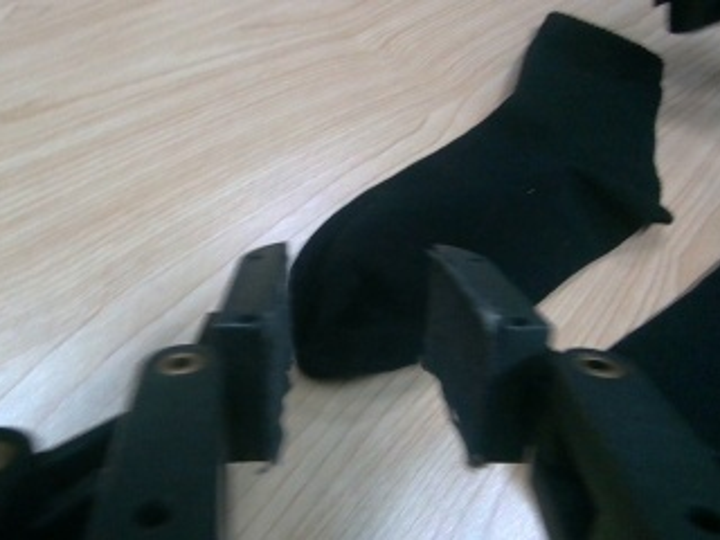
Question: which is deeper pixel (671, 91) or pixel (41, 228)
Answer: pixel (671, 91)

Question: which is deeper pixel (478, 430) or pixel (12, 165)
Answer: pixel (12, 165)

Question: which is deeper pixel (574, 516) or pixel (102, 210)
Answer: pixel (102, 210)

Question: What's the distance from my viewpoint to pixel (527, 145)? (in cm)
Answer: 22.3

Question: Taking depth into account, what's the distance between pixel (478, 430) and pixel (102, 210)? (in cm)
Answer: 14.3

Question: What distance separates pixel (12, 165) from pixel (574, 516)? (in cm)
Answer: 19.3

